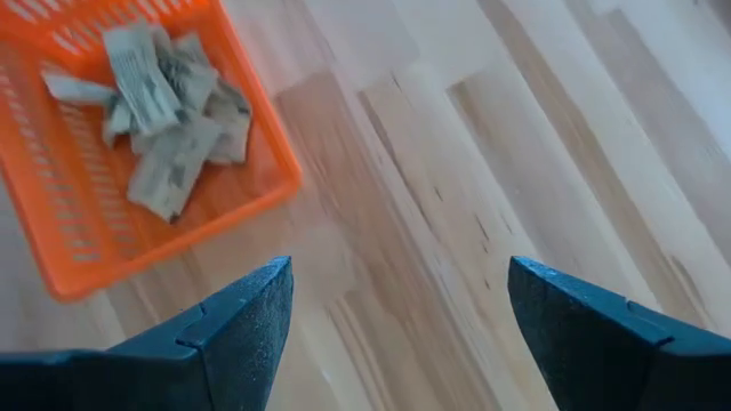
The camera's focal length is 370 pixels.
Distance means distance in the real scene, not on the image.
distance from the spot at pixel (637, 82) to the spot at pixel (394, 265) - 18 cm
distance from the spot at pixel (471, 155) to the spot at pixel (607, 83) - 9 cm
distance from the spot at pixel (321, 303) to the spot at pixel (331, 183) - 7 cm
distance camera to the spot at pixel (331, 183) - 21 cm
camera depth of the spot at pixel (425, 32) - 22 cm
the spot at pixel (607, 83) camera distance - 21 cm
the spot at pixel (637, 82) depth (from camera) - 21 cm
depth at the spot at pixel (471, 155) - 21 cm
